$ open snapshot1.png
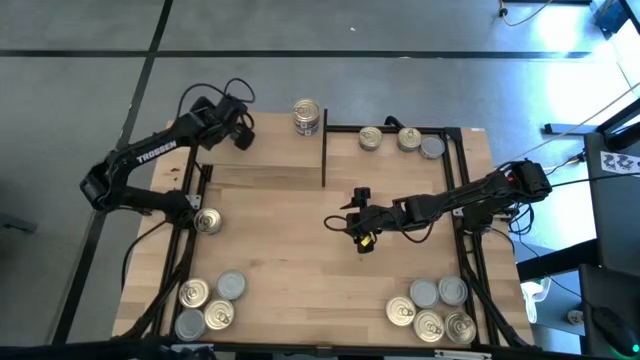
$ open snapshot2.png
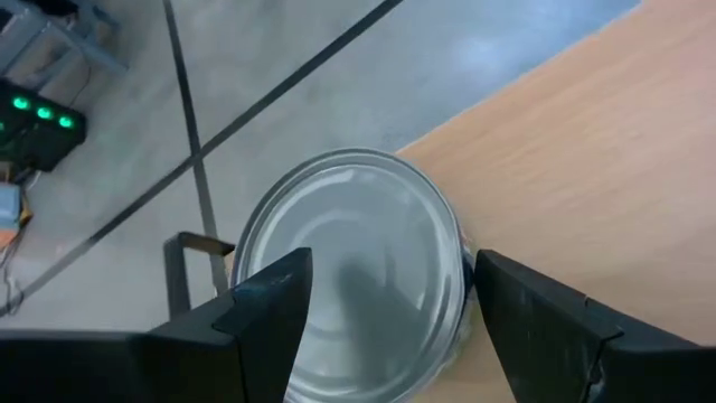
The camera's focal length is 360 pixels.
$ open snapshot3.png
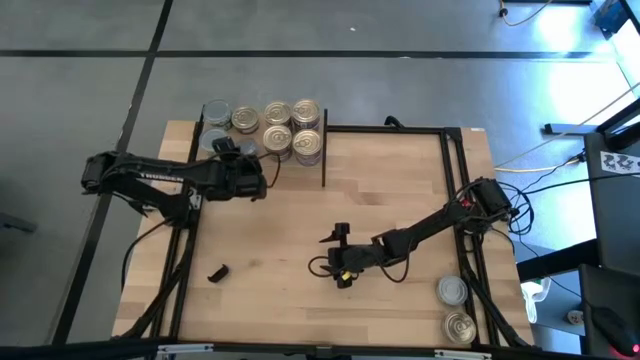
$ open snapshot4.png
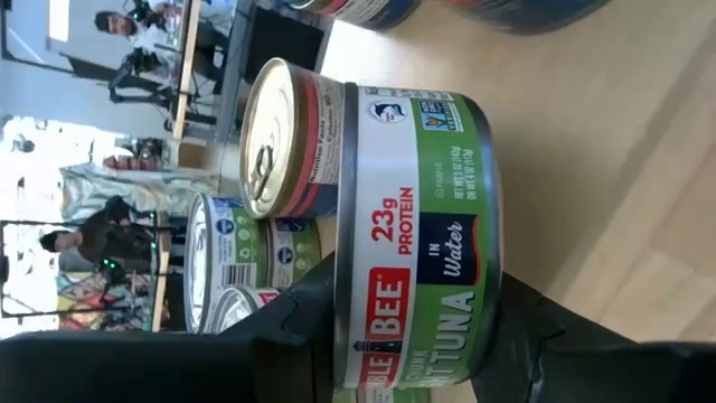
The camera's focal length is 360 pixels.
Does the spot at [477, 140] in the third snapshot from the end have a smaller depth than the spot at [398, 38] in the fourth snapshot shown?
Yes.
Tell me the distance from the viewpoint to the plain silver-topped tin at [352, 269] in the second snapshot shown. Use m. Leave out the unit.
0.112
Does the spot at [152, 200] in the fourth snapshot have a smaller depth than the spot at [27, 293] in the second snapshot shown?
No.
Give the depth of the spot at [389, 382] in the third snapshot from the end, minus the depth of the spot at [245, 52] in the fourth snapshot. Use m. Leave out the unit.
-2.293
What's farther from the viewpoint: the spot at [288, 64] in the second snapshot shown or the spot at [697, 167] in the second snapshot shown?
spot at [288, 64] in the second snapshot shown
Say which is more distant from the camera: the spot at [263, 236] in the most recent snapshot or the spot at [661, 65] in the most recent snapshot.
spot at [263, 236] in the most recent snapshot
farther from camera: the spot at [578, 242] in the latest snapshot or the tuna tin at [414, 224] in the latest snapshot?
spot at [578, 242] in the latest snapshot
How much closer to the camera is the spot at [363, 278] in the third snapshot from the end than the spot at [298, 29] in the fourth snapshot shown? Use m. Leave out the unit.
2.333
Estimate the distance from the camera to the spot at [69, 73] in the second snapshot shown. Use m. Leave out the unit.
2.505
